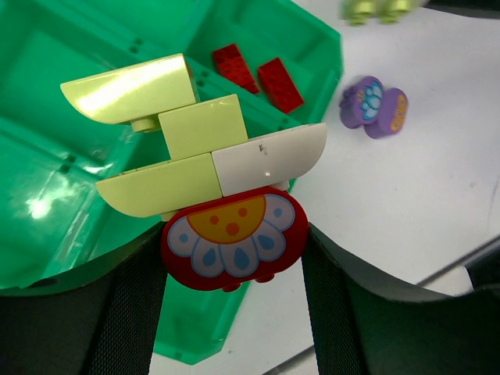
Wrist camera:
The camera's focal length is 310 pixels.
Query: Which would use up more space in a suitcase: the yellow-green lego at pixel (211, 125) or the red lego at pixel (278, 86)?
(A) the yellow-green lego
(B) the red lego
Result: B
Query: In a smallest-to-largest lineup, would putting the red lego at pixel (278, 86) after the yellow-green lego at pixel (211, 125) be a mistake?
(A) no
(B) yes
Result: A
